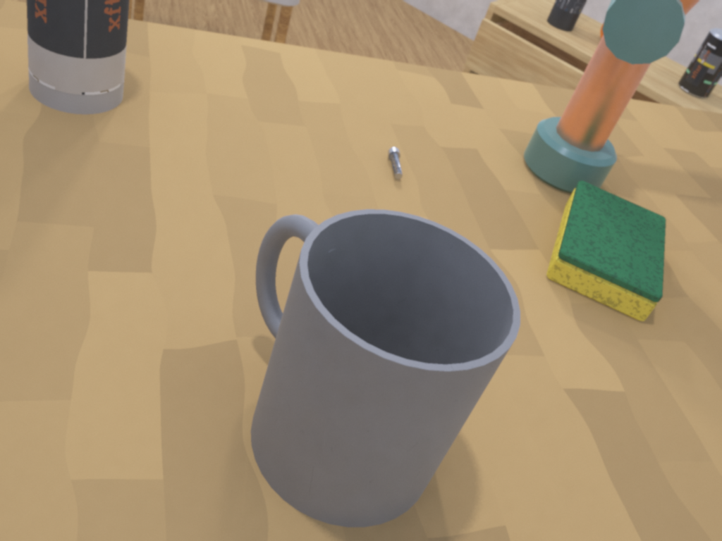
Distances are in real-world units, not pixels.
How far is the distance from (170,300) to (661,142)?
0.54 m

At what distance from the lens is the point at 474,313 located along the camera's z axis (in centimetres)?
31.3

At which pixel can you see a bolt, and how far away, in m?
(395, 161), 0.537 m

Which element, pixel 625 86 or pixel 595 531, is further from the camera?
pixel 625 86

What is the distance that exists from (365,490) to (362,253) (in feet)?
0.33

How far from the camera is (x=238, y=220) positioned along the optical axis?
44.7 cm

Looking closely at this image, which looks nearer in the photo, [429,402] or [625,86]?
[429,402]

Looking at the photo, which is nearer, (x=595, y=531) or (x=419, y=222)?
(x=419, y=222)

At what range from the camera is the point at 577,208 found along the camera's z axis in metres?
0.52

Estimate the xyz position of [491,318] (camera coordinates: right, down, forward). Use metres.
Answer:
(0.055, 0.020, 0.301)

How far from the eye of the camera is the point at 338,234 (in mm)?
301

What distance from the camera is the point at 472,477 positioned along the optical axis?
34.9cm

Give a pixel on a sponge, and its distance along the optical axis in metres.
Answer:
[610,251], 0.491 metres

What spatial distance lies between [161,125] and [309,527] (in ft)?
1.02

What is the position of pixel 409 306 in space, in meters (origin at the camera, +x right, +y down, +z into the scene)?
(0.023, 0.017, 0.339)

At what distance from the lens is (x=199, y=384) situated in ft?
1.14

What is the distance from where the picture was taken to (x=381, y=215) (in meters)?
0.31

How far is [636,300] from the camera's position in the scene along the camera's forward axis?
18.64 inches

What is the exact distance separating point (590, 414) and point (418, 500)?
128mm
